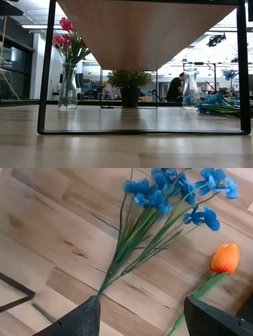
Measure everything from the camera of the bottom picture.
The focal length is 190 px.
**Should the hand be moved left or right to match up with the orange bloom near 224,258?**
Right

**If the hand keeps moving straight where it points, how far until the fingertips are level with the orange bloom near 224,258? Round it.**
~6 inches

